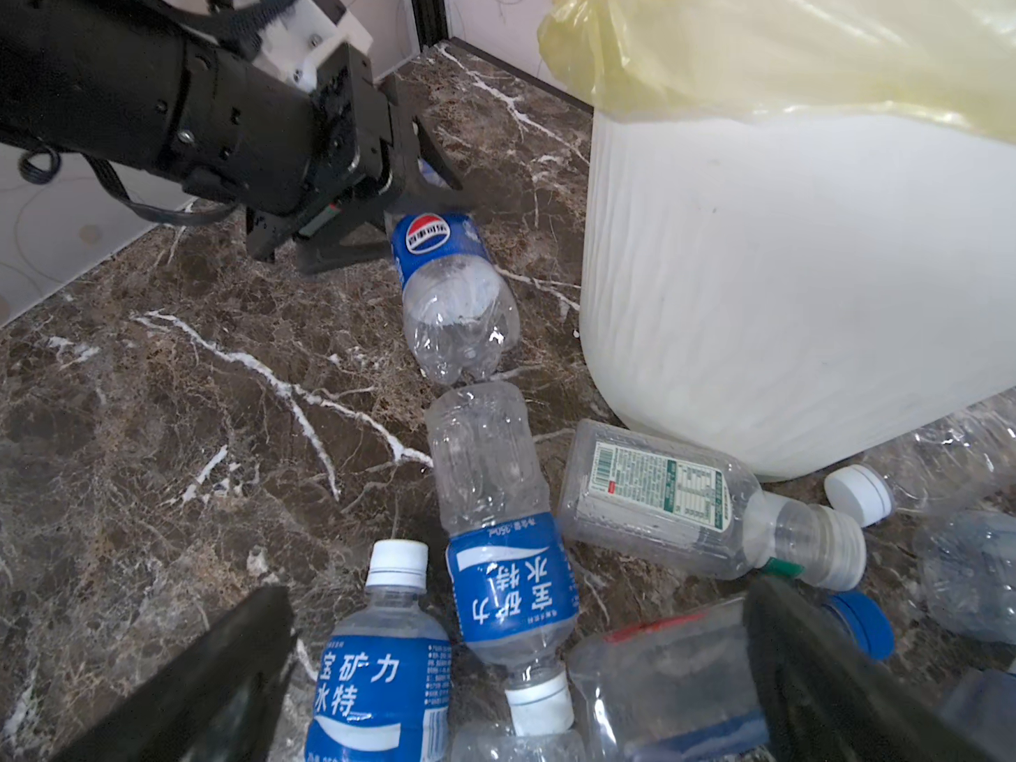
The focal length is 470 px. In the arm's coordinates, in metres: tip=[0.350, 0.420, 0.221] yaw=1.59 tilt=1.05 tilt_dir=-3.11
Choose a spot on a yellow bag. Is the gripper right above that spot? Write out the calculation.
Yellow bag: at (865, 19)
Going straight down, the gripper lands at: (520, 639)
Error right in the picture ~ 0.070 m
Error up in the picture ~ 0.087 m
Picture right, in the arm's axes = (cos(yaw), sin(yaw)) = (cos(1.59), sin(1.59)) = (-0.019, 1.000)
Picture up, in the arm's axes = (-sin(yaw), cos(yaw)) = (-1.000, -0.019)
Move = error right * picture right + error up * picture up = 0.070 * (-0.019, 1.000) + 0.087 * (-1.000, -0.019) = (-0.088, 0.068) m
Goal = tip + move = (0.350, 0.420) + (-0.088, 0.068) = (0.262, 0.488) m
Distance to move = sqrt((-0.088)**2 + 0.068**2) = 0.111 m
Lined up (within 0.02 m)? 0.111 >= 0.02, so no
